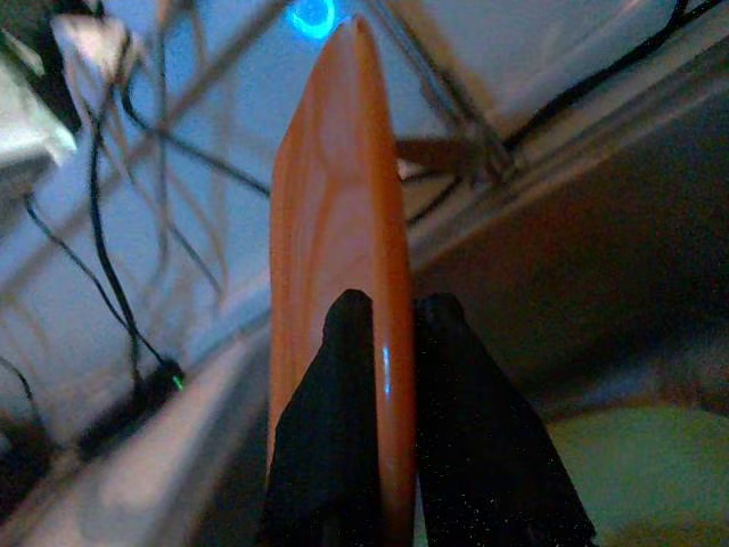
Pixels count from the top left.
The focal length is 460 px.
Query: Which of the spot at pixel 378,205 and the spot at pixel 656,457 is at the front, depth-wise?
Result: The spot at pixel 378,205
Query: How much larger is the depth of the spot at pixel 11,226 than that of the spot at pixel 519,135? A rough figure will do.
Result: Approx. 9 cm
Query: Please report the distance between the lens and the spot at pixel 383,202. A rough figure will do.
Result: Approx. 8 cm
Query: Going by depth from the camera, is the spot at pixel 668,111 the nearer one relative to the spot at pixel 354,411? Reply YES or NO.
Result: NO
